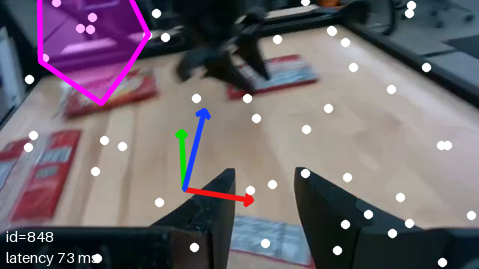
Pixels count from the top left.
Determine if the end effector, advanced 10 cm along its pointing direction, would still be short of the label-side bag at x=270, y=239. No.
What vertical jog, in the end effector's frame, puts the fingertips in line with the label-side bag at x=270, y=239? 11.0 cm down.
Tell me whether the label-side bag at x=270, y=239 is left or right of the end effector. Right.
